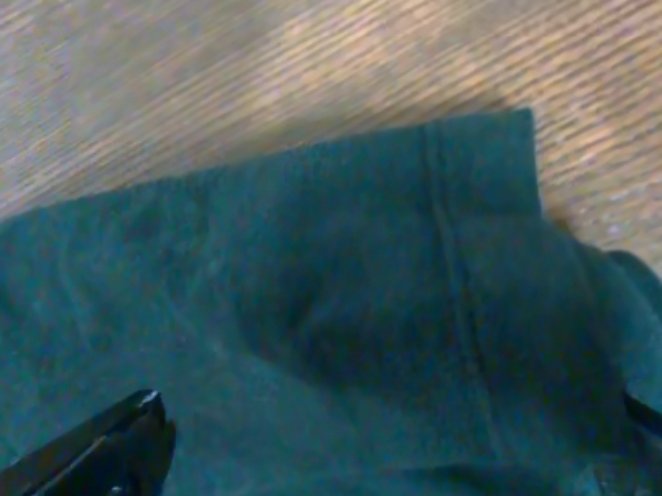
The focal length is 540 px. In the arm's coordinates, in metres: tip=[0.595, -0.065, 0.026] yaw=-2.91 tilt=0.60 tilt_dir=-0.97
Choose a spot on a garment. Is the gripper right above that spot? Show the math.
Garment: pixel (391, 344)
Going straight down, the gripper lands at: (398, 403)
Offset right in the image ≈ -0.001 m
Offset up in the image ≈ 0.012 m
Image right, in the arm's axes = (cos(yaw), sin(yaw)) = (cos(-2.91), sin(-2.91)) = (-0.973, -0.230)
Image up, in the arm's axes = (-sin(yaw), cos(yaw)) = (0.230, -0.973)
Move = offset right · image right + offset up · image up = -0.001 · (-0.973, -0.230) + 0.012 · (0.230, -0.973) = (0.004, -0.011) m
Goal = tip + move = (0.595, -0.065) + (0.004, -0.011) = (0.599, -0.076) m
Distance to move = √(0.004² + (-0.011)²) = 0.012 m
Lined up (within 0.02 m)? 0.012 < 0.02, so yes
